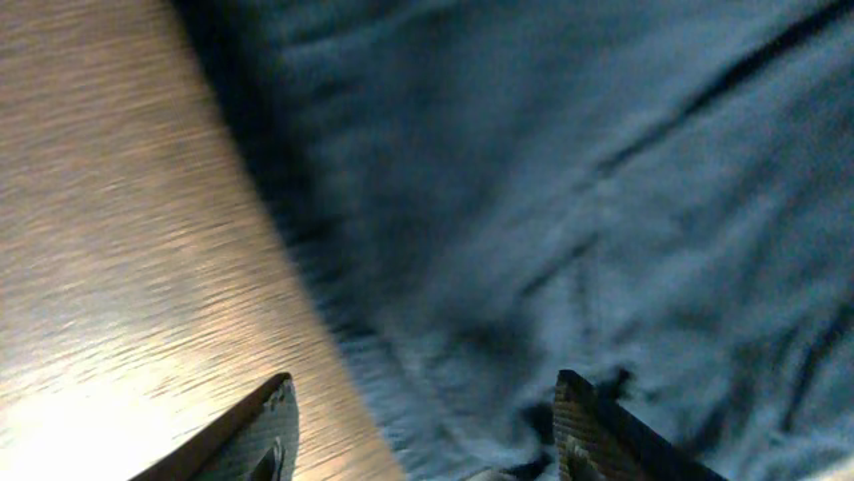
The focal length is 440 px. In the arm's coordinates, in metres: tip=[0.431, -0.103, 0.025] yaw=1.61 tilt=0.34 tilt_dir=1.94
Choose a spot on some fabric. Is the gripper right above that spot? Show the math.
Fabric: at (553, 171)
Where the gripper would land: (386, 317)
Error right in the picture ~ 0.052 m
Error up in the picture ~ 0.041 m
Picture right, in the arm's axes = (cos(yaw), sin(yaw)) = (cos(1.61), sin(1.61)) = (-0.039, 0.999)
Picture up, in the arm's axes = (-sin(yaw), cos(yaw)) = (-0.999, -0.039)
Move = error right * picture right + error up * picture up = 0.052 * (-0.039, 0.999) + 0.041 * (-0.999, -0.039) = (-0.043, 0.050) m
Goal = tip + move = (0.431, -0.103) + (-0.043, 0.050) = (0.388, -0.053) m
Distance to move = sqrt((-0.043)**2 + 0.050**2) = 0.066 m
Lined up (within 0.02 m)? 0.066 >= 0.02, so no
